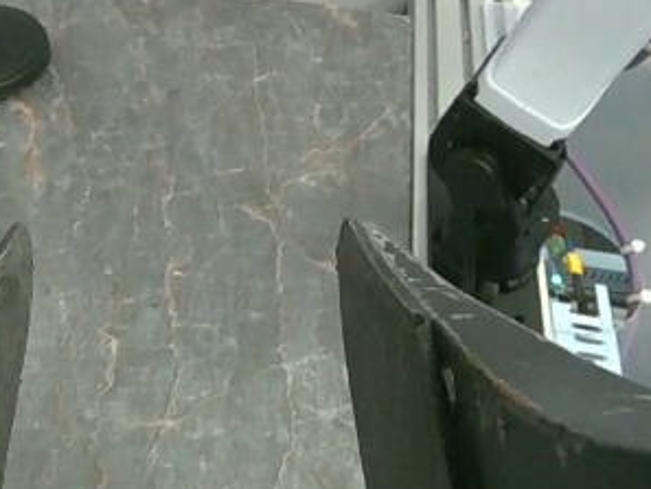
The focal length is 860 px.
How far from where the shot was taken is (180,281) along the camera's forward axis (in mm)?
562

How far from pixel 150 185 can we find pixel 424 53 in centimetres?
27.0

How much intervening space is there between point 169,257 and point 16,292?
44.3 centimetres

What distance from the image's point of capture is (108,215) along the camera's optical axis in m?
0.584

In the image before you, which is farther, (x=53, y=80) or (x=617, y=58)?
(x=53, y=80)

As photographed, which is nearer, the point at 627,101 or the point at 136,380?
the point at 136,380

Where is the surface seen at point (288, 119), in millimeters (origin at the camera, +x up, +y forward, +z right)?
(97, 664, -29)

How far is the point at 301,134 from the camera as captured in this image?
65.6 cm

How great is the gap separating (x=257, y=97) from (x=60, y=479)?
1.077ft

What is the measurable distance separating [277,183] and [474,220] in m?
0.154

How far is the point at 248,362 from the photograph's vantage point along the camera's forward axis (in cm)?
53.6

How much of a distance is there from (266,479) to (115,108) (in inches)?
11.99

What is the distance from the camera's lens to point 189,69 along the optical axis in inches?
26.81

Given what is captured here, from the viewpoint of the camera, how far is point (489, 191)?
49.6 cm

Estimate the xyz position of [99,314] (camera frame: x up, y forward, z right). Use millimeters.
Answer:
(-44, 538, -143)

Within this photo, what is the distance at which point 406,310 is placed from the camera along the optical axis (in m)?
0.109

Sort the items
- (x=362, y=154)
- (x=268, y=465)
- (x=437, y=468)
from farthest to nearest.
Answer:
(x=362, y=154), (x=268, y=465), (x=437, y=468)

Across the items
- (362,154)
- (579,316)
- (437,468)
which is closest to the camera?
(437,468)

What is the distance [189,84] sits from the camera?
67.2cm

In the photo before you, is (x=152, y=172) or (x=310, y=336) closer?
(x=310, y=336)

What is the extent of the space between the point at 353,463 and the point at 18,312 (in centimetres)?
39.6

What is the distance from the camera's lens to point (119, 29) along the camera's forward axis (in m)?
0.700

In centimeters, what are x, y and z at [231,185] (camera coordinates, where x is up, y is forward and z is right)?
(4.3, 61.7, -6.8)
